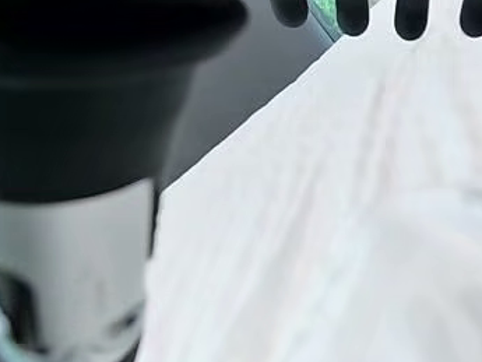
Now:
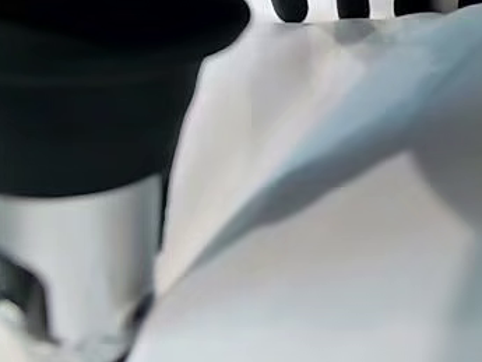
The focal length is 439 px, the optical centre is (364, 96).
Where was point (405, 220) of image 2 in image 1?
out of view
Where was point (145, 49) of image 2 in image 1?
on the gripper
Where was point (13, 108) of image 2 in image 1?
on the gripper
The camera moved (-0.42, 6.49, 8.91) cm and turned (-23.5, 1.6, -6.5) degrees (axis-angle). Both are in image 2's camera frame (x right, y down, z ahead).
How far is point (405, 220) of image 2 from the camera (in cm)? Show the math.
Same point in image 1: out of view, so can't triangulate
Depth: about 11.4 cm
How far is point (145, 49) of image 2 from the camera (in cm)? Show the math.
Same point in image 1: it moves with the camera, so can't triangulate
Depth: about 5.6 cm
